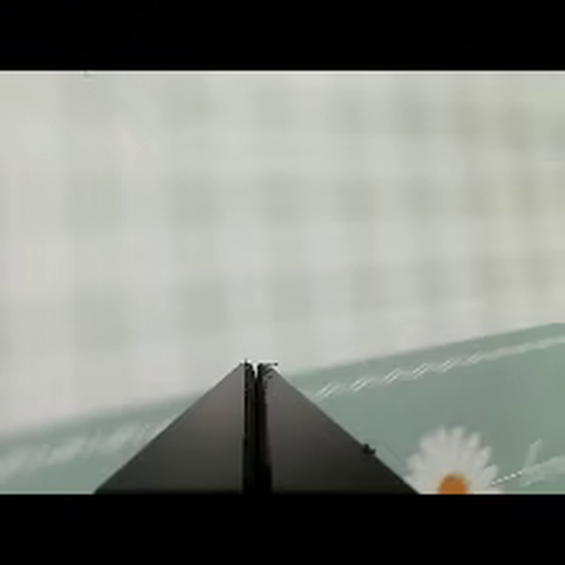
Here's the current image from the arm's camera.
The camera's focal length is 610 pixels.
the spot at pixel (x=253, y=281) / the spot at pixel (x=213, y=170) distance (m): 0.09
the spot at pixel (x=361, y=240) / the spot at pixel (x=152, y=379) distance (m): 0.23
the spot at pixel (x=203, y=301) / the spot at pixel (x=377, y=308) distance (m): 0.17
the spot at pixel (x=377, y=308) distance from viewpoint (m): 0.55
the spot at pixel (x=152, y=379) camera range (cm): 44
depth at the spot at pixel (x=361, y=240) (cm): 55
